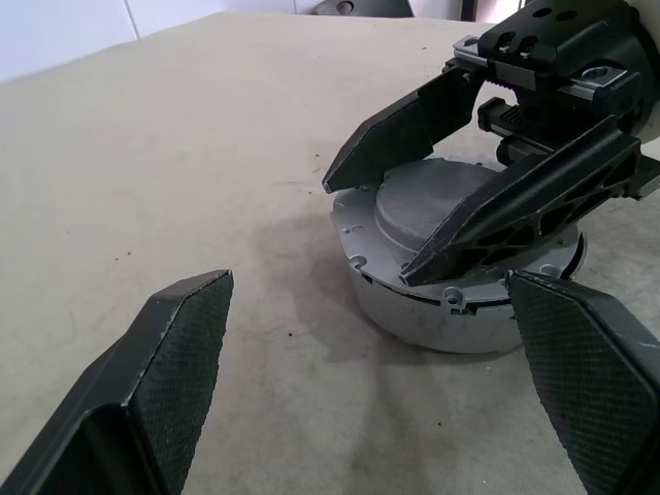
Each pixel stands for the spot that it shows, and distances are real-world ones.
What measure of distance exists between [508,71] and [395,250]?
0.071 meters

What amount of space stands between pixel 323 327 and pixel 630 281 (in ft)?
0.443

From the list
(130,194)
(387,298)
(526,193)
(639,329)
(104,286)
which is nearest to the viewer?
(639,329)

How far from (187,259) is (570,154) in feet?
0.561

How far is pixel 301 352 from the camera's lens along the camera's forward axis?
15.8 centimetres

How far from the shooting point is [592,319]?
69 millimetres

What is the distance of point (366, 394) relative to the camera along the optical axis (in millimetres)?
142

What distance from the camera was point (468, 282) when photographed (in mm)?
126

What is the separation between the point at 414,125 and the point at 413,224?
4.8 centimetres

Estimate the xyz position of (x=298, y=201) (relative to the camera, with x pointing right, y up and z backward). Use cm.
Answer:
(-1.8, 2.8, -23.9)

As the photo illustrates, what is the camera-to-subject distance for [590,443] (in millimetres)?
69

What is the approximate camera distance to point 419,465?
0.402ft

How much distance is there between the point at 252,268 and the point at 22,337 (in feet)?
0.335

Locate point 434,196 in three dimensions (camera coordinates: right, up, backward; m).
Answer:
(0.040, 0.020, -0.156)

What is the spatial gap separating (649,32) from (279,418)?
0.554 feet

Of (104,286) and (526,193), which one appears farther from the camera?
(104,286)

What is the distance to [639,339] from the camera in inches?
2.52

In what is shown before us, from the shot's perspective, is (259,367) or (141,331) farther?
(259,367)

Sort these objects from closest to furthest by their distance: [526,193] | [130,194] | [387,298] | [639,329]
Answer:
[639,329], [526,193], [387,298], [130,194]

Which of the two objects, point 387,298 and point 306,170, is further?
point 306,170

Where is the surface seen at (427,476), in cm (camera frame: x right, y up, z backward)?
(2.9, -6.8, -12.0)

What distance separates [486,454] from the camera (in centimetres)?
12.4

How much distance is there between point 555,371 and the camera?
81 millimetres
